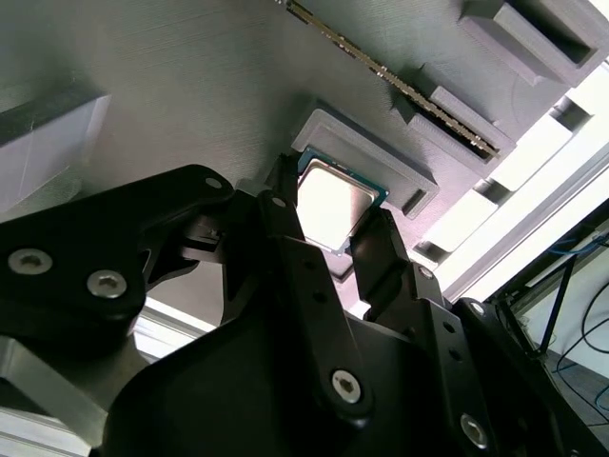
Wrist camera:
For the log: distance between the cpu located at (333, 202) and point (184, 311)? Answer: 11.2 centimetres
In the actual world, point (433, 26) is how far from the memory stick located at (402, 88)? Answer: 3.1 centimetres
What's the depth of the cpu located at (333, 202) in this frame? Answer: 14.8 centimetres
Find the depth of the memory stick located at (402, 88). Answer: 11.3 centimetres
Would point (184, 311) be more than 27 centimetres from the camera in this shot? Return a boolean. Answer: false
Nearer to camera: point (575, 24), or point (433, 26)? Answer: point (575, 24)
